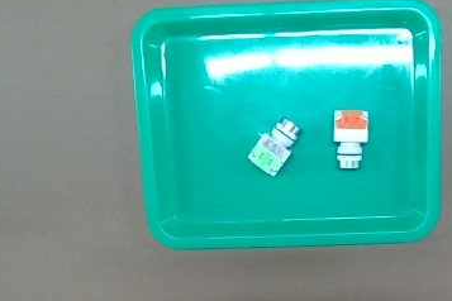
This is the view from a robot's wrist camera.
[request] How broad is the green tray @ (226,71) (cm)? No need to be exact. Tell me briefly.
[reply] 33 centimeters
